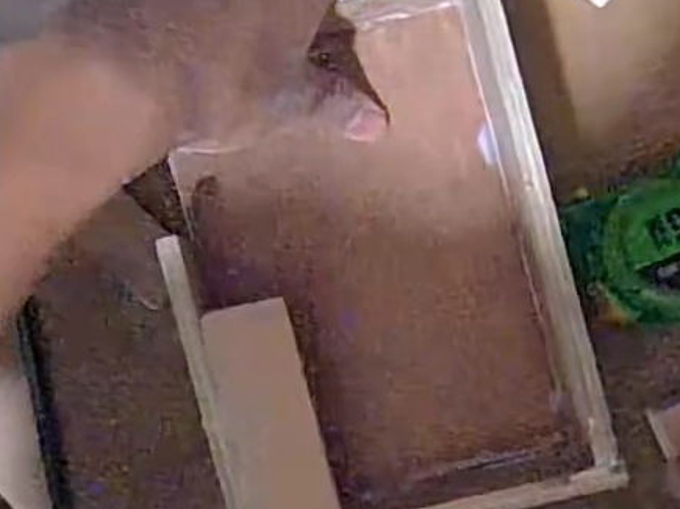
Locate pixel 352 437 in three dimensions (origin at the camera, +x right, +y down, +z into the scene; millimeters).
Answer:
(5, 75, 359)

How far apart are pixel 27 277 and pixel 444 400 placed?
193 millimetres

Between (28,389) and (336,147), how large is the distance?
18.5 centimetres

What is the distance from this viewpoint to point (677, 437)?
401 mm

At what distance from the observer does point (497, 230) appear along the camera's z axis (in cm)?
36.0

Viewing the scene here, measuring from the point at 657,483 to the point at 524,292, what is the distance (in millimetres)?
119

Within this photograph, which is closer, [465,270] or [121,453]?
[465,270]

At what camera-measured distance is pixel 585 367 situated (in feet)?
1.047

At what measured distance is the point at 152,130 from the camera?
0.228 metres

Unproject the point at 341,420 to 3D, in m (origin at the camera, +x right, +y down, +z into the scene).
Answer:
(0.001, 0.068, 0.359)

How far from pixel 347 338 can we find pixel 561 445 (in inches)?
3.74

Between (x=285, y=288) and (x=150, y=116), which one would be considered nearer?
(x=150, y=116)

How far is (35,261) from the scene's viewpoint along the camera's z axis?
0.221m

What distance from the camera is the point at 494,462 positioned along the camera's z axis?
356 millimetres

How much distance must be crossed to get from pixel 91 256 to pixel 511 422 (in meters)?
0.197

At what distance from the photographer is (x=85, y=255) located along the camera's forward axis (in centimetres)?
39.7

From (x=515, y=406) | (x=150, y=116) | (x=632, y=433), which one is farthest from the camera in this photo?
(x=632, y=433)

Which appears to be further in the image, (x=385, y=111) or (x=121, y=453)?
(x=121, y=453)

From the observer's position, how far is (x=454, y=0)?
0.360m

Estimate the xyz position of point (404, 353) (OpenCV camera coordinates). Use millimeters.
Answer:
(26, 41, 362)

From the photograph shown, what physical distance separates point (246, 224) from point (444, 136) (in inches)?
3.42

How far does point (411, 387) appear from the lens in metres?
0.361

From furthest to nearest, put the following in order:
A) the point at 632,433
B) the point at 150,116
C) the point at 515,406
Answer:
the point at 632,433, the point at 515,406, the point at 150,116
